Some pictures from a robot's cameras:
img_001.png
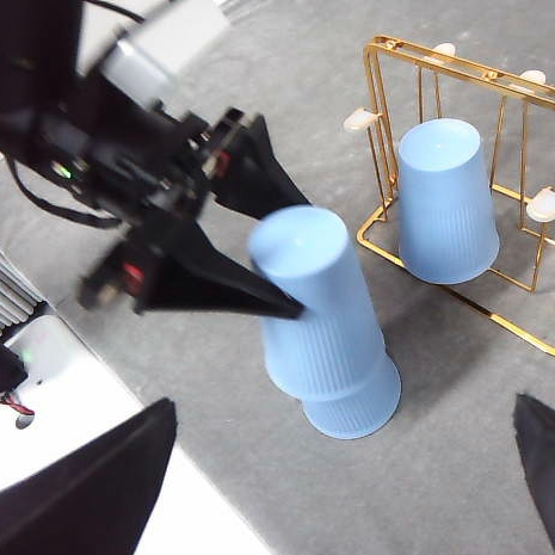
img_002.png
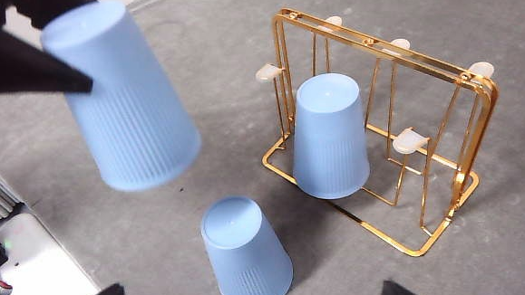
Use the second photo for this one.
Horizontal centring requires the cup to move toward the right.
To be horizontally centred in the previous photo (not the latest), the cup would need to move left.
